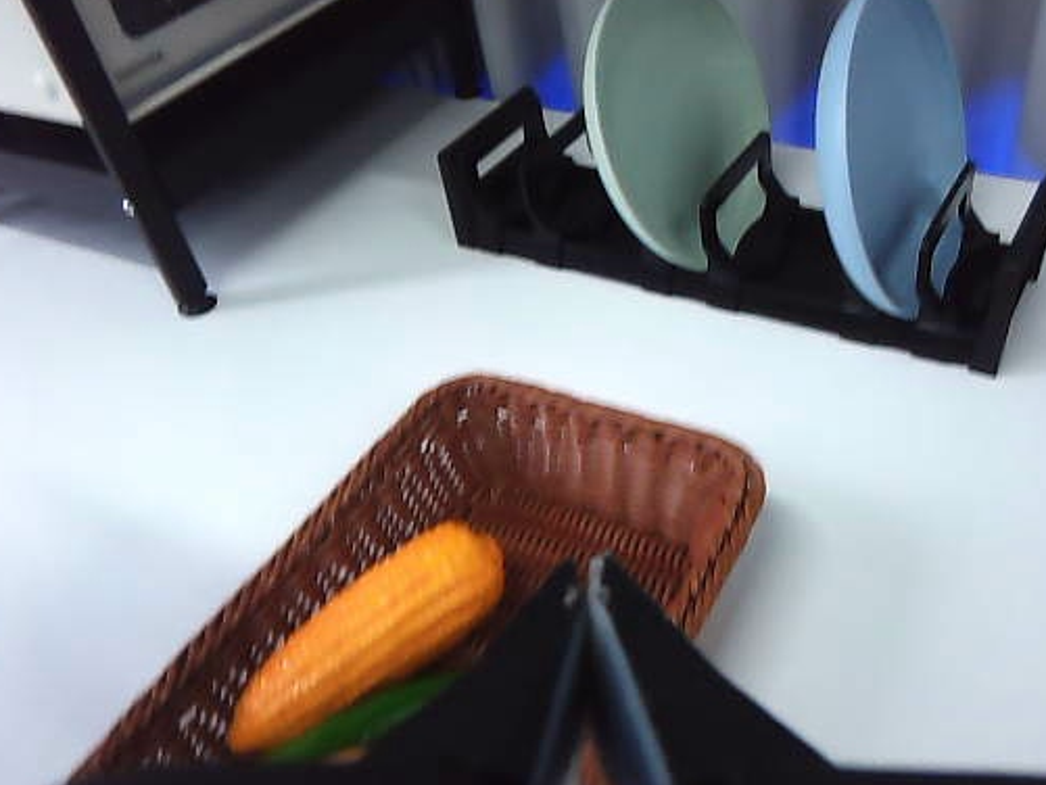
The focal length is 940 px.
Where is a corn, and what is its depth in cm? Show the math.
Position in the image: (368, 631)
Edge pixels: (254, 752), (502, 549)
Apparent span = sqrt((502 - 254)^2 + (752 - 549)^2) = 320 px
Real span: about 13.4 cm
Depth = focal length * real span / apparent span = 940 * 13.4 / 320 = 39.4 cm
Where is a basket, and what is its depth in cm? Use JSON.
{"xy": [573, 479], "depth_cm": 50.2}
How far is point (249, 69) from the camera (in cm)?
71.3
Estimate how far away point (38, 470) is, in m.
0.596
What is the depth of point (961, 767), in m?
0.398
